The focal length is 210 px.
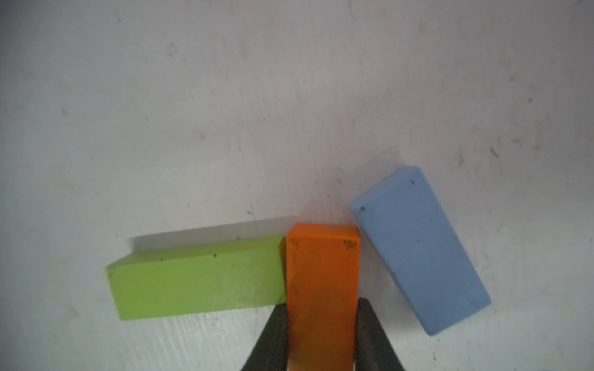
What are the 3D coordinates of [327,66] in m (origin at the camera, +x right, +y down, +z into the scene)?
(0.008, -0.046, 0.083)

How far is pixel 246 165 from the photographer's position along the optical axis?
8.9cm

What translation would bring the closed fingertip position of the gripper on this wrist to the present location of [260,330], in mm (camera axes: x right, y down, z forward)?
(-27, 12, 6)

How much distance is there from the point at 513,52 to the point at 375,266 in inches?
3.84

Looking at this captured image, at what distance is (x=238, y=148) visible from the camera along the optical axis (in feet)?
0.289

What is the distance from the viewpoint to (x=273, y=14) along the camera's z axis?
0.265 ft

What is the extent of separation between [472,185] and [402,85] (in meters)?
0.049

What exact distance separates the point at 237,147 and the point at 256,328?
0.262ft

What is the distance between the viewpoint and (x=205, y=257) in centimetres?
8.4

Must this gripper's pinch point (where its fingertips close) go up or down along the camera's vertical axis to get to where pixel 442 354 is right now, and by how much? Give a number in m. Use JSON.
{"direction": "down", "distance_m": 0.022}

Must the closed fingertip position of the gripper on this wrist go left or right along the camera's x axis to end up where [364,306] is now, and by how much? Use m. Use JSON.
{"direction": "right", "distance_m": 0.019}

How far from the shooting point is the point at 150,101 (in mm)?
86

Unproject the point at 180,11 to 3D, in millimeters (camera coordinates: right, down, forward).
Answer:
(-49, -65, 81)

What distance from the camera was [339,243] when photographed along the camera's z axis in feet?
0.253

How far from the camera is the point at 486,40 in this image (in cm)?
8.1

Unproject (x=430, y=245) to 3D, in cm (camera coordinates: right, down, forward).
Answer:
(4.8, 2.0, 8.0)

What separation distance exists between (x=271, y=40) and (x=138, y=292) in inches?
4.33

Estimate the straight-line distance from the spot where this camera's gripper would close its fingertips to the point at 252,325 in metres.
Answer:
0.032

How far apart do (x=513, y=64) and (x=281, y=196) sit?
104mm

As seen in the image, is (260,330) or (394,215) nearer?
(394,215)

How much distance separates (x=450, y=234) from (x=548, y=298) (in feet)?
0.212

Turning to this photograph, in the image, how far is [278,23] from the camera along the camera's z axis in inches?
3.19

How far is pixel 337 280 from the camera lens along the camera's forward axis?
0.258 ft
